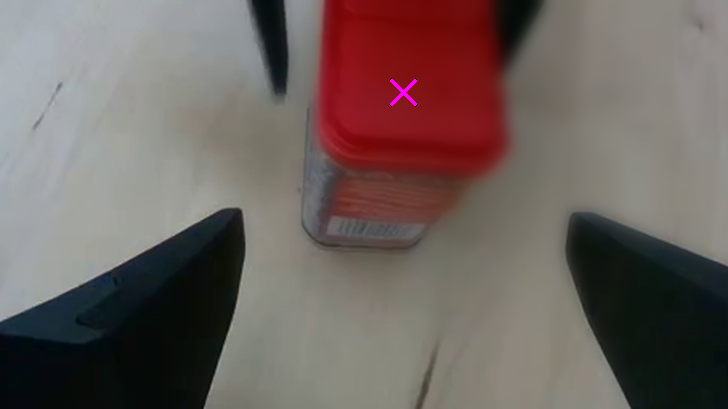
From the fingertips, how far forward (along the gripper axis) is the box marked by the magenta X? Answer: ~2.7 cm
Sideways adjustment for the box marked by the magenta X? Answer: Right: 0.4 cm
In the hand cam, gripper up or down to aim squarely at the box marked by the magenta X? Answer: Up
